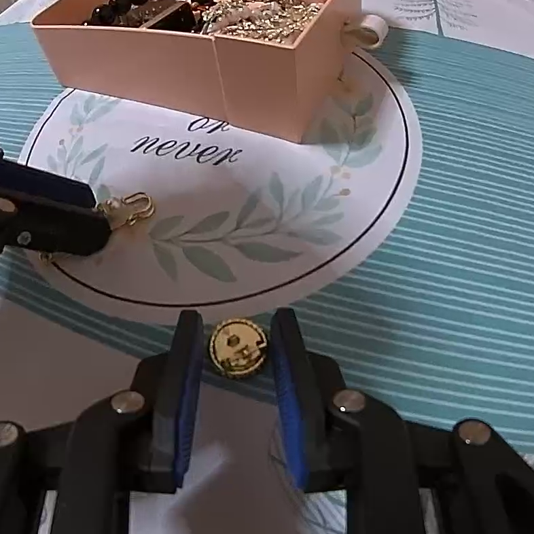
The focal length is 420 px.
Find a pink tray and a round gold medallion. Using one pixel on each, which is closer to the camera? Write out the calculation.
Pink tray: at (251, 84), depth ≈ 16.8 cm
Round gold medallion: at (239, 342), depth ≈ 12.5 cm
Comparison: 12.5 < 16.8
Answer: round gold medallion
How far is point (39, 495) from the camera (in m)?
0.06
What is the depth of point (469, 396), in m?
0.11
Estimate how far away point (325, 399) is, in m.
0.08
